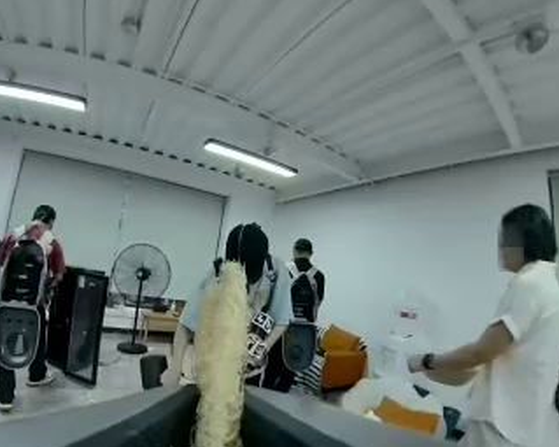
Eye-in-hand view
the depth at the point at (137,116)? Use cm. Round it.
285 centimetres
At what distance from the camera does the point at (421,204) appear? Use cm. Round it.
301 centimetres
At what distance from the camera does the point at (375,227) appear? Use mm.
3445 millimetres
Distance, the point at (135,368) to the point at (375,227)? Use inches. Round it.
134 inches
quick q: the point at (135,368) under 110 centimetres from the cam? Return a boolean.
false
